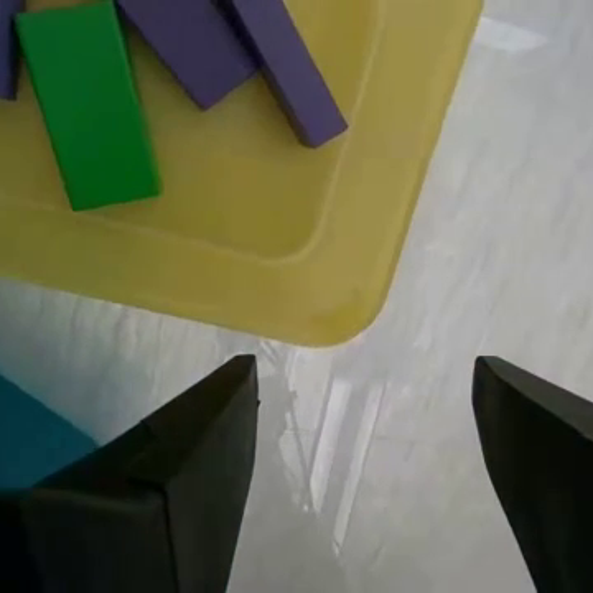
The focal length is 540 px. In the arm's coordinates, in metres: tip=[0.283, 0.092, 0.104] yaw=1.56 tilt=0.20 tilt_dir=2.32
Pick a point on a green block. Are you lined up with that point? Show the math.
Green block: at (73, 43)
Going straight down, the gripper lands at: (325, 327)
Offset right in the image ~ -0.071 m
Offset up in the image ~ 0.081 m
Image right, in the arm's axes = (cos(yaw), sin(yaw)) = (cos(1.56), sin(1.56)) = (0.011, 1.000)
Image up, in the arm's axes = (-sin(yaw), cos(yaw)) = (-1.000, 0.011)
Move = offset right * image right + offset up * image up = -0.071 * (0.011, 1.000) + 0.081 * (-1.000, 0.011) = (-0.082, -0.070) m
Goal = tip + move = (0.283, 0.092) + (-0.082, -0.070) = (0.201, 0.022) m
Distance to move = sqrt((-0.082)**2 + (-0.070)**2) = 0.108 m
Lined up (within 0.02 m)? 0.108 >= 0.02, so no
